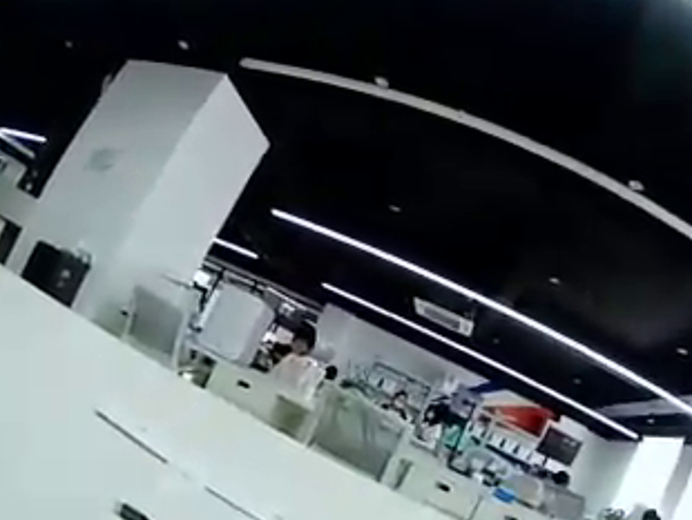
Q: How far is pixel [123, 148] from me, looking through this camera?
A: 3.119m
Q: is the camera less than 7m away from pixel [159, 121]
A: yep
